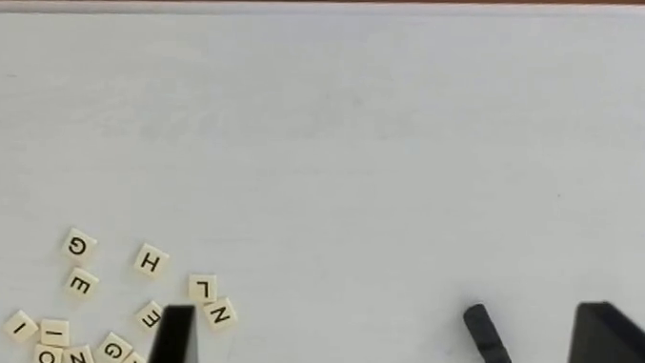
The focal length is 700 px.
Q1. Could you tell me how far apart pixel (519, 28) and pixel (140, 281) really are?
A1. About 28.5 cm, straight-line.

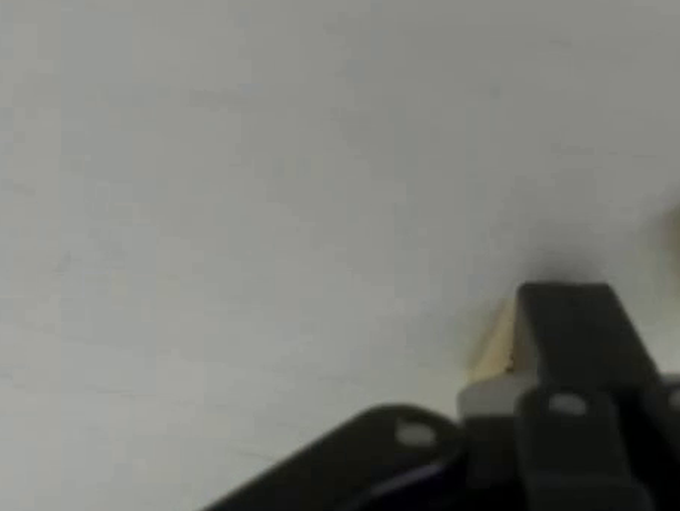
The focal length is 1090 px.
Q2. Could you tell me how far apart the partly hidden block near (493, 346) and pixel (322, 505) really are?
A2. About 7.5 cm, straight-line.

